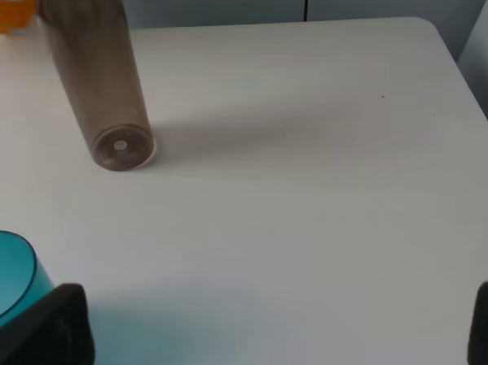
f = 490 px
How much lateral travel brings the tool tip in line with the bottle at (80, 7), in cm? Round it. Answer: 12 centimeters to the left
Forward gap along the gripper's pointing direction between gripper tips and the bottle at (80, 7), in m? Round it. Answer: 0.27 meters
